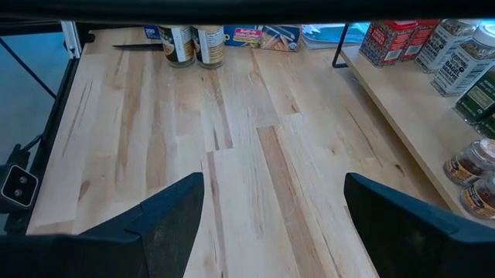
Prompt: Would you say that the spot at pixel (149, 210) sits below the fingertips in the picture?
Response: Yes

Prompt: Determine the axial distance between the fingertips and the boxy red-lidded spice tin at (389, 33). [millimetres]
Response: 365 mm

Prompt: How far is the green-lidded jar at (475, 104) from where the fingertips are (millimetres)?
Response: 426 mm

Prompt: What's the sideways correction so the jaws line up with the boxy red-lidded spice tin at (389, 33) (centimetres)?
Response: Right 22.2 cm

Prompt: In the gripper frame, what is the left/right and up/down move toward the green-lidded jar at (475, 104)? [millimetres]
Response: Right 325 mm, then down 25 mm

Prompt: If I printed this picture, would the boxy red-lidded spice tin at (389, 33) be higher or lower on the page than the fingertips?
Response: Higher

